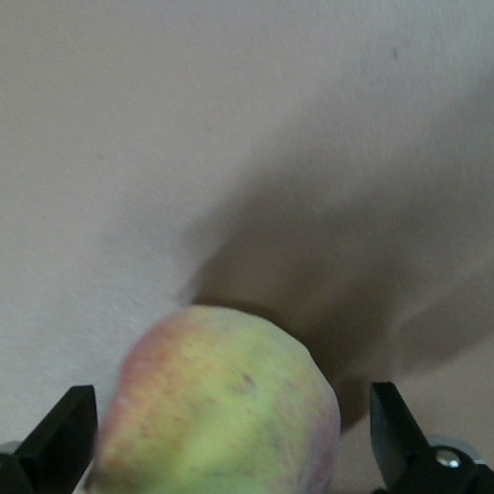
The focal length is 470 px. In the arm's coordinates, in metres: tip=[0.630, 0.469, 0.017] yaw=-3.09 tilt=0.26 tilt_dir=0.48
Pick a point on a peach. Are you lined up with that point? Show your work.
Peach: at (222, 416)
Going straight down, the gripper lands at: (234, 392)
Gap right in the image ≈ 0.008 m (as if seen from straight overhead; perspective puts the point's pixel left of the landing spot)
Gap up in the image ≈ 0.016 m (as if seen from straight overhead; perspective puts the point's pixel below the landing spot)
Image right, in the arm's axes = (cos(yaw), sin(yaw)) = (cos(-3.09), sin(-3.09)) = (-0.999, -0.052)
Image up, in the arm's axes = (-sin(yaw), cos(yaw)) = (0.052, -0.999)
Move = gap right × image right + gap up × image up = 0.008 × (-0.999, -0.052) + 0.016 × (0.052, -0.999) = (-0.007, -0.016) m
New position = tip + move = (0.630, 0.469) + (-0.007, -0.016) = (0.623, 0.453) m
Distance to move = √((-0.007)² + (-0.016)²) = 0.017 m
Lined up (within 0.02 m)? 0.017 < 0.02, so yes
